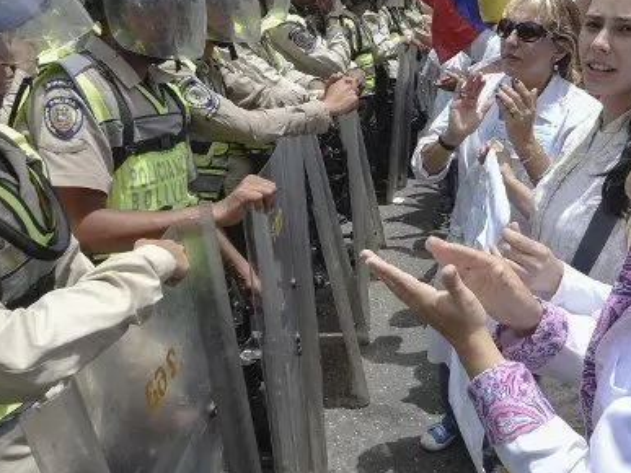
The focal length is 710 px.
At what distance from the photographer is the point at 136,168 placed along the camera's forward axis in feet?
7.90

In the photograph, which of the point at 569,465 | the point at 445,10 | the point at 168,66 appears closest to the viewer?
the point at 569,465

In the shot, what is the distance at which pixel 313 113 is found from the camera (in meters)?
3.54

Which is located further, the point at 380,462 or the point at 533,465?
the point at 380,462

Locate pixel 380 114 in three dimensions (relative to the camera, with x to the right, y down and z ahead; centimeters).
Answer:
(73, -136, 804)

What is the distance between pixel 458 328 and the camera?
4.82 ft

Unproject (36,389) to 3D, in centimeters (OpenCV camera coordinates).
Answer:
(-51, 28, 130)

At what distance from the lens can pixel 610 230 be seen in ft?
6.83

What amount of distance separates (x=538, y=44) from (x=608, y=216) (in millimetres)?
1079

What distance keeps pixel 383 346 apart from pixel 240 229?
159cm

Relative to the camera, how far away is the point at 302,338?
3.01 m

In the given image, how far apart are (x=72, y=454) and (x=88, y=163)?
127cm

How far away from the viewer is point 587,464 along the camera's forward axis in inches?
50.8

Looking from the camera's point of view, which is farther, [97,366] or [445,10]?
[445,10]

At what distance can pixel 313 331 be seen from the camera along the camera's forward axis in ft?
10.1

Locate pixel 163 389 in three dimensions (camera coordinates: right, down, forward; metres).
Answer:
(-0.34, 0.34, 1.59)

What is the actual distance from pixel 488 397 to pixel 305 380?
1.67 meters

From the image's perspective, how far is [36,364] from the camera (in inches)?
49.8

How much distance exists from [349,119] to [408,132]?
308 centimetres

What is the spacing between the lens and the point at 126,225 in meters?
2.18

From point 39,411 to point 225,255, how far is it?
5.60ft

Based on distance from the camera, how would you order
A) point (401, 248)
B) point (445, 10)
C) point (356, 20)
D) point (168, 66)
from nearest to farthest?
point (168, 66) → point (445, 10) → point (401, 248) → point (356, 20)

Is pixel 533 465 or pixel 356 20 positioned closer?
pixel 533 465
